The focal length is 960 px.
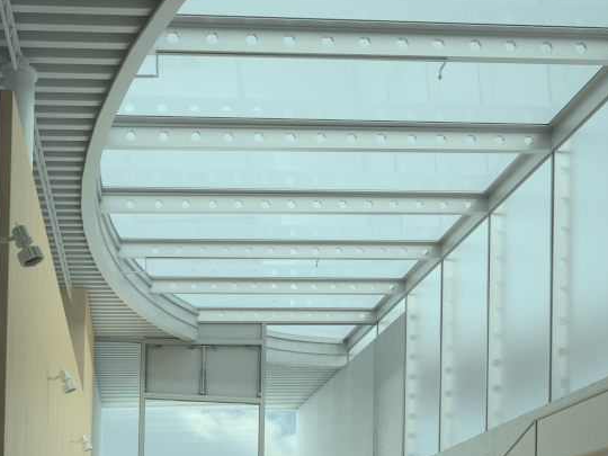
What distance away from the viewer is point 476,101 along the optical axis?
9886mm

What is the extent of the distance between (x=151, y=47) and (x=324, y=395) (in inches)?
380

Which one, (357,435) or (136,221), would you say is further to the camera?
(357,435)

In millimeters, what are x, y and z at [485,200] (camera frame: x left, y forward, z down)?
(-2123, 12125, -268)

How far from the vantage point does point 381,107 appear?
9.86 metres

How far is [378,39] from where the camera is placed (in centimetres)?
854

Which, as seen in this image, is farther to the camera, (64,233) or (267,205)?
(267,205)

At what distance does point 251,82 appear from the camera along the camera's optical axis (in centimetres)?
924

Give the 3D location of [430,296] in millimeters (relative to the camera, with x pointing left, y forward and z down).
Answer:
(-1773, 13982, 932)

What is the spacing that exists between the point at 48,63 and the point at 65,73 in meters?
0.13

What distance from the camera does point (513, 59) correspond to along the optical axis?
870 centimetres

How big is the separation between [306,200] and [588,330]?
388cm

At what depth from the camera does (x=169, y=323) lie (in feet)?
49.9

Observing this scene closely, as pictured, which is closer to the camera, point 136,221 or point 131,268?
point 136,221

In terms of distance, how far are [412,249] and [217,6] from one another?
6.20 metres

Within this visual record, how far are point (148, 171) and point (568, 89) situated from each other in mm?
4242

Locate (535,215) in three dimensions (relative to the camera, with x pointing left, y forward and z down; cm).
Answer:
(-239, 1069, -9)

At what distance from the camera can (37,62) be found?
762 cm

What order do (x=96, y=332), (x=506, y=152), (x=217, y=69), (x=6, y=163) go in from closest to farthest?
(x=6, y=163) < (x=217, y=69) < (x=506, y=152) < (x=96, y=332)

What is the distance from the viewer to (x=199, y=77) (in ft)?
29.8

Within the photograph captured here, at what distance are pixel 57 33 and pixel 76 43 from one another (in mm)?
132

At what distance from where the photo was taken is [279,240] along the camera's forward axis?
13245 millimetres

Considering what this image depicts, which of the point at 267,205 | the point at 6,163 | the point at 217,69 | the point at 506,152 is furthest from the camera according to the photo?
the point at 267,205
